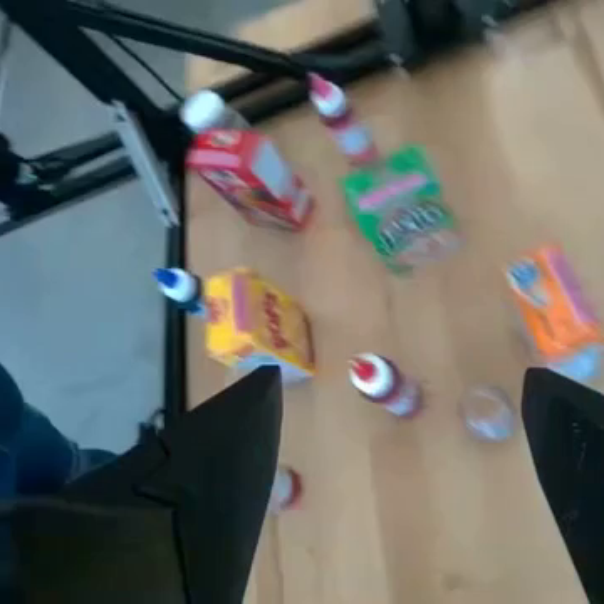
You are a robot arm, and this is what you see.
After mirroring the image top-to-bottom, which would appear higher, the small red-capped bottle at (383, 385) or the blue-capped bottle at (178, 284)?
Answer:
the small red-capped bottle
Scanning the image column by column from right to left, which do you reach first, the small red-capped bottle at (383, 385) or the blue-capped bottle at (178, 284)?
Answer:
the small red-capped bottle
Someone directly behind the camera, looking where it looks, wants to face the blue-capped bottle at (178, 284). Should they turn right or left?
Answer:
left
